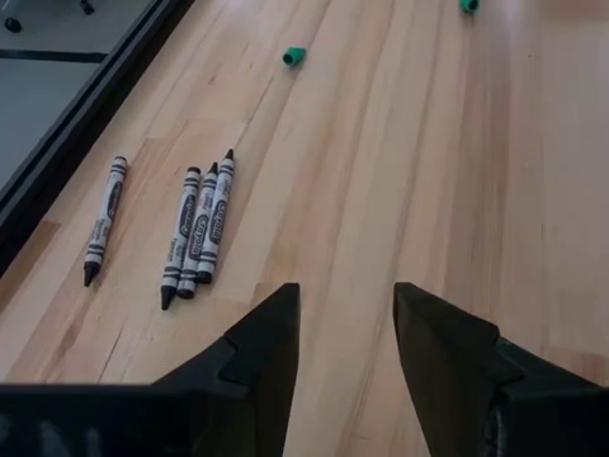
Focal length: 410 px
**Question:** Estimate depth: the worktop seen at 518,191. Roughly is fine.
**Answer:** Approximately 22 cm

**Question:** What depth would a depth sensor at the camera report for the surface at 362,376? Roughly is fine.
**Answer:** Approximately 18 cm

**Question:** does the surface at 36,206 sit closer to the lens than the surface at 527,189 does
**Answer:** No

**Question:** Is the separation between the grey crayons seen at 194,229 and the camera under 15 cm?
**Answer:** No

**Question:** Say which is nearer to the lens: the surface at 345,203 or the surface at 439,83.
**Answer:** The surface at 345,203

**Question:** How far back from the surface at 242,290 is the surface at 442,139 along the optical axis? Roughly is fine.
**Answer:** Approximately 3 cm

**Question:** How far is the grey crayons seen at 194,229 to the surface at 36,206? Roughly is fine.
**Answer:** Approximately 11 cm

